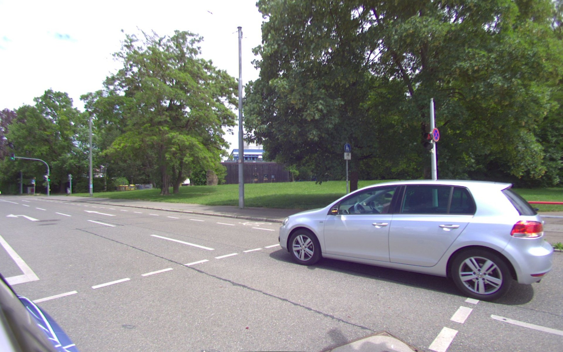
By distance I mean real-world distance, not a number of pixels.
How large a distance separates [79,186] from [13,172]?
13401 mm

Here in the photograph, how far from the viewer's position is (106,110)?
27541 millimetres

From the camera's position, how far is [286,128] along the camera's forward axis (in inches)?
477

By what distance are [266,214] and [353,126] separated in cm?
559

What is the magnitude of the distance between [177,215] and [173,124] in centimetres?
2097

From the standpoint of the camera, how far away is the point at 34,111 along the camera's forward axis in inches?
2030

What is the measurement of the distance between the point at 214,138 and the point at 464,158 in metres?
25.6

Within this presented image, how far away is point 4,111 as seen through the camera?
70.9 meters

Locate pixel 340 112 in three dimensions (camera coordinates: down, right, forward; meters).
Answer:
(-2.51, 2.64, 12.17)

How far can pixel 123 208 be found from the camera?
18.8 meters

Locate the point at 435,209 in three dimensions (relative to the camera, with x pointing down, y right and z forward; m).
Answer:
(0.46, 2.15, 3.99)

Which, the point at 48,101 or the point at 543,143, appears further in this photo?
the point at 48,101

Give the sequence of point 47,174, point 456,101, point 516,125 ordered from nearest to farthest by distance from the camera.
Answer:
1. point 456,101
2. point 516,125
3. point 47,174

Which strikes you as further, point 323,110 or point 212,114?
point 212,114

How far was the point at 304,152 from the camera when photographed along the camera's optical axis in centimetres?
1523

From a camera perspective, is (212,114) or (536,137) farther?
(212,114)

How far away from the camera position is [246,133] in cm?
1484

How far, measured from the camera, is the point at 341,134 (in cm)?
1355

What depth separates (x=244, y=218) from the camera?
12438mm

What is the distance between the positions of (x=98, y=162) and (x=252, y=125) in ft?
168

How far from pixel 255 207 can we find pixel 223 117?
17.7 m

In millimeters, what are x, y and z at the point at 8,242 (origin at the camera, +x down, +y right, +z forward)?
(1617, -6581, 7178)

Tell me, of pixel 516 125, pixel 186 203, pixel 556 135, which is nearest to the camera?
pixel 516 125
